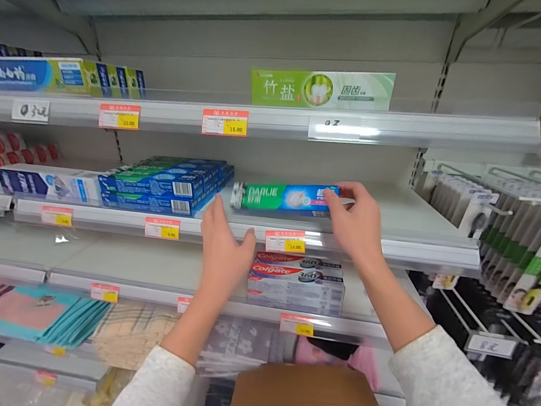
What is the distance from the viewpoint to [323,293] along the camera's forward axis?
0.476 metres

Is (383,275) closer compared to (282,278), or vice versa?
(383,275)

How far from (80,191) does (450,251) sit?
0.709 m

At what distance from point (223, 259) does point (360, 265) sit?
17.8 centimetres

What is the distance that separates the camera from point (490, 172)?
597mm

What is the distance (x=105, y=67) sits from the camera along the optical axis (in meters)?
0.412

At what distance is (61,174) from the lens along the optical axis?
1.549 feet

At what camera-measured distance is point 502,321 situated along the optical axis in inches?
20.78

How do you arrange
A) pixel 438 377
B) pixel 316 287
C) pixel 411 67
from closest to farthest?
1. pixel 438 377
2. pixel 316 287
3. pixel 411 67

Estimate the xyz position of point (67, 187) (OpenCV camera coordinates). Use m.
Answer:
(-0.402, -0.030, 0.472)

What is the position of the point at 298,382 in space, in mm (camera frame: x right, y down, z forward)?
(59, 376, 499)

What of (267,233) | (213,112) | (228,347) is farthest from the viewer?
(228,347)

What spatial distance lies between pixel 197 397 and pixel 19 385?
630mm

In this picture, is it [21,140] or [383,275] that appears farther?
[21,140]

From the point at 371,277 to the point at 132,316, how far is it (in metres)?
0.582

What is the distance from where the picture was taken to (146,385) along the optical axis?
0.843ft

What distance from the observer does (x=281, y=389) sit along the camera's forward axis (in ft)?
1.596

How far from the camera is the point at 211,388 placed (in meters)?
0.907

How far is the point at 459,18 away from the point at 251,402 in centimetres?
90.4

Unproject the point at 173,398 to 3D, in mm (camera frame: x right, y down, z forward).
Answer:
(-108, 216, 263)

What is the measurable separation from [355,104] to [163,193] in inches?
14.16

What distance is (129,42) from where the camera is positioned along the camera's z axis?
690mm

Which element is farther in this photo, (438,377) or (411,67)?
(411,67)
